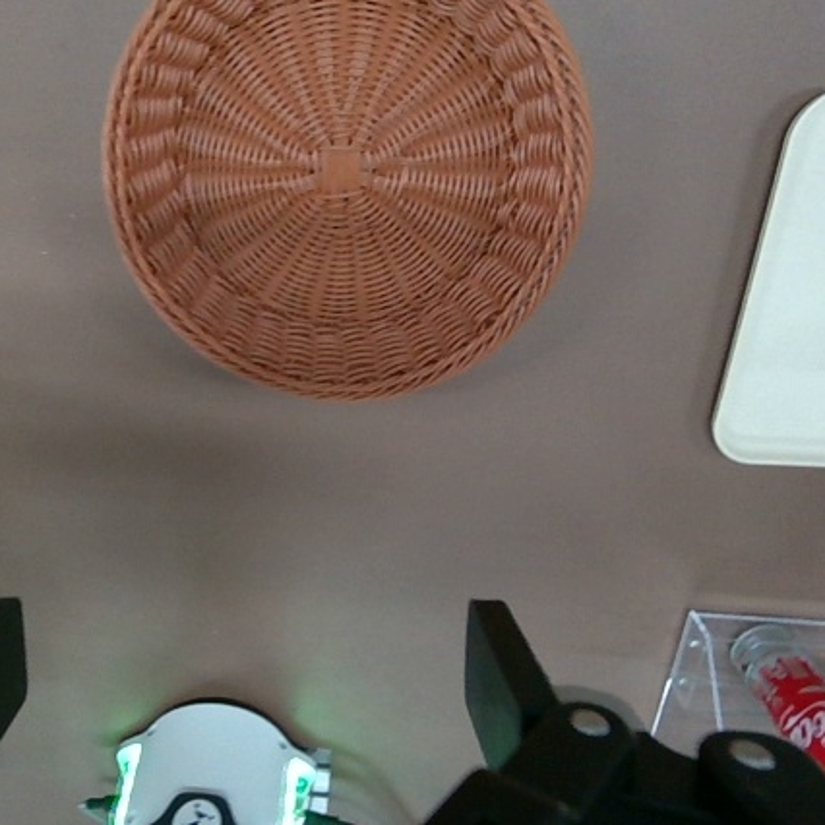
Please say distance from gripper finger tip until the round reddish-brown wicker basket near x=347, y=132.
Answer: 15.1 in
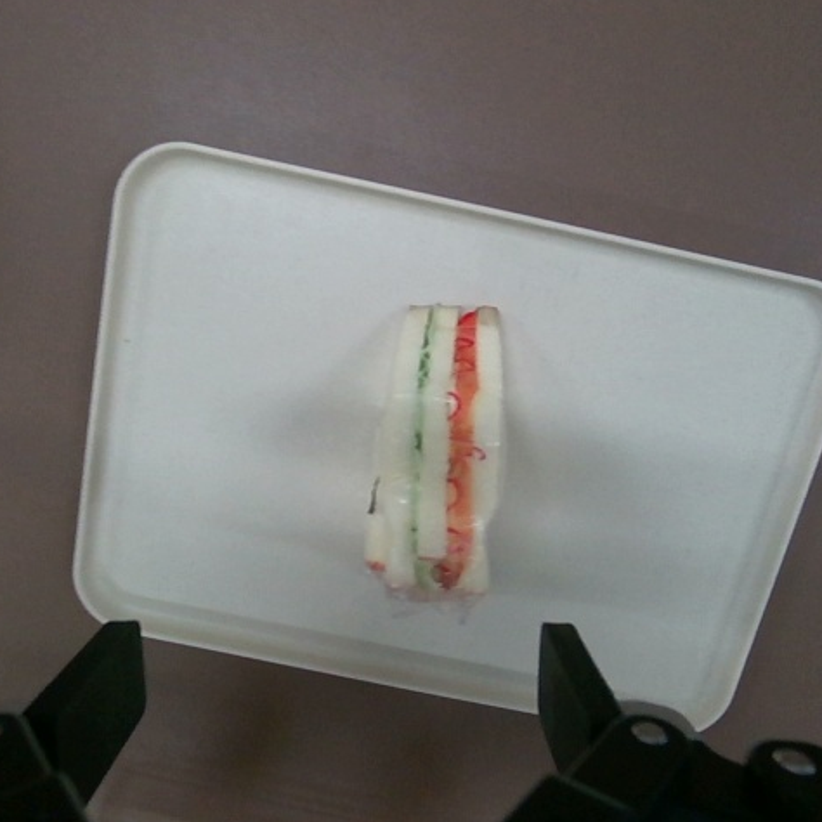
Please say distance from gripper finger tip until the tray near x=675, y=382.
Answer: 10.0 in
